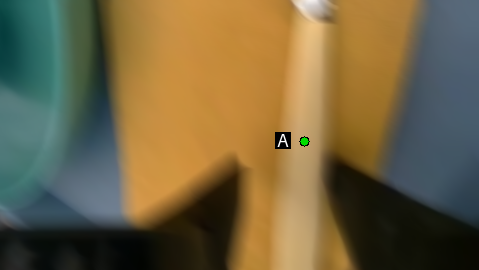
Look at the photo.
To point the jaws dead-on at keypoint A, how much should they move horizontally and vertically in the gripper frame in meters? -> Approximately 0.004 m right and 0.020 m up.
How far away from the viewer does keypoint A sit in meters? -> Approximately 0.088 m.
